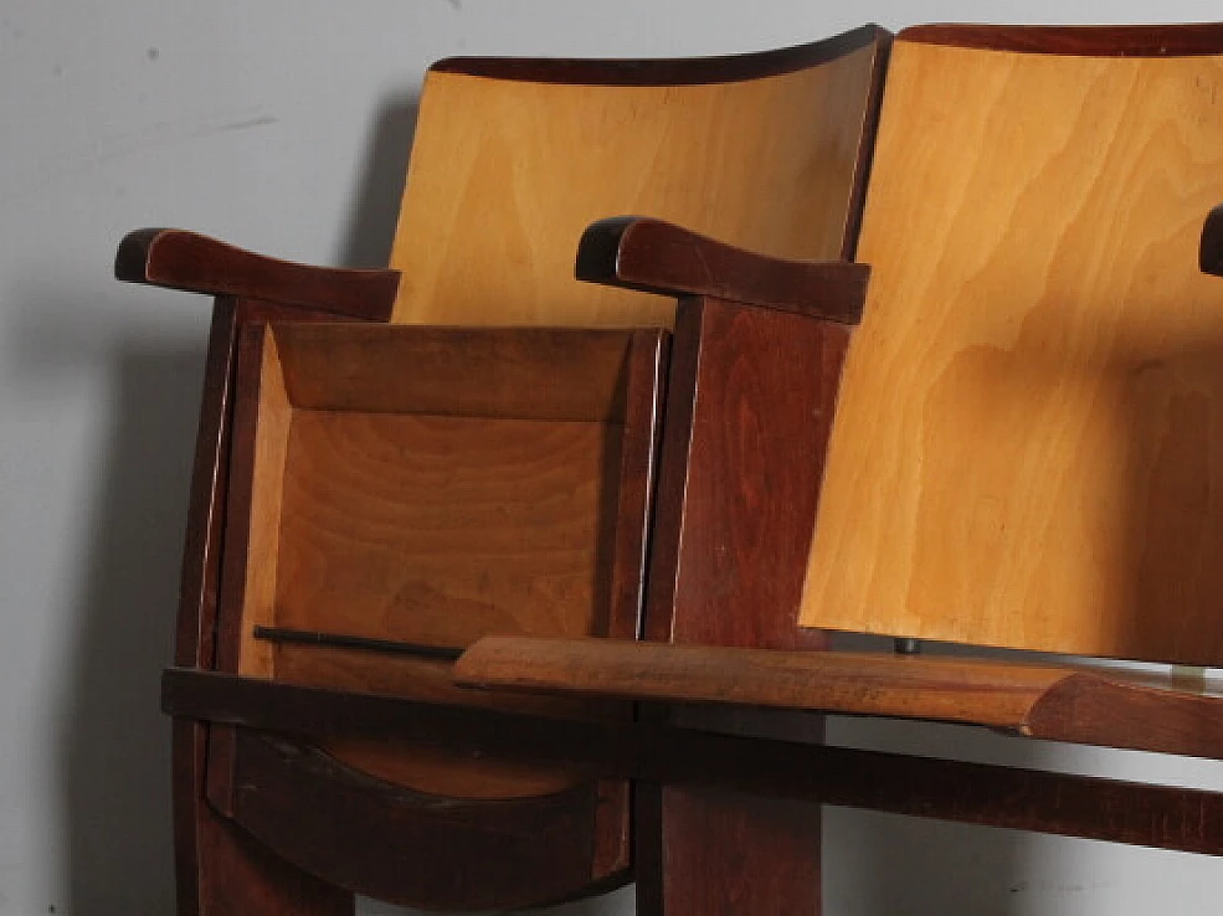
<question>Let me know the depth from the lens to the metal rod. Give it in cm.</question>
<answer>302 centimeters</answer>
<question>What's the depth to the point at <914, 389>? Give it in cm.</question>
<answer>302 centimeters</answer>
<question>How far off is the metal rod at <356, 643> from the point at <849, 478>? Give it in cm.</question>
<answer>50 centimeters</answer>
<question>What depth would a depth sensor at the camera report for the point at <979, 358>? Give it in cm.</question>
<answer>300 centimeters</answer>
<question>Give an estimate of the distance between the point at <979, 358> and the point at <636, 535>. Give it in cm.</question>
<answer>40 centimeters</answer>
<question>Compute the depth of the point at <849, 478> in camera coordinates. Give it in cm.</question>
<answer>302 centimeters</answer>
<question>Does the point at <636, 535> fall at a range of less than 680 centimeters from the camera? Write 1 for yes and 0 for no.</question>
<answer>1</answer>
